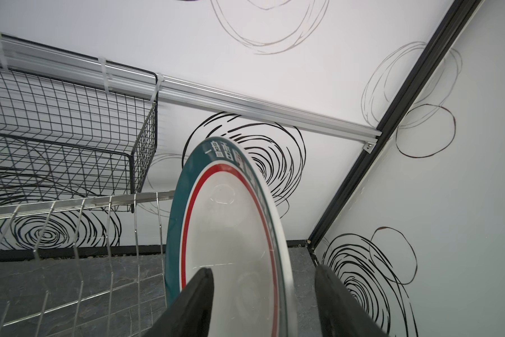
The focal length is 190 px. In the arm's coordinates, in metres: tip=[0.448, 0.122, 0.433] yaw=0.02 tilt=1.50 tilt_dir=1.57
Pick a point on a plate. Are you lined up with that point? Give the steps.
Plate: at (202, 238)
Where the gripper would land, going straight down: (261, 275)
Gap right in the image: about -0.041 m
Gap up in the image: about 0.065 m
Image right, in the arm's axes = (cos(yaw), sin(yaw)) = (cos(0.02), sin(0.02)) = (1.000, 0.020)
Image up, in the arm's axes = (-sin(yaw), cos(yaw)) = (-0.020, 1.000)
Move = gap right * image right + gap up * image up = -0.041 * (1.000, 0.020) + 0.065 * (-0.020, 1.000) = (-0.042, 0.064) m
New position = tip + move = (0.448, 0.122) + (-0.042, 0.064) = (0.406, 0.186) m
Distance to move = sqrt((-0.042)^2 + 0.064^2) = 0.077 m
Lined up (within 0.02 m)? 0.077 >= 0.02, so no
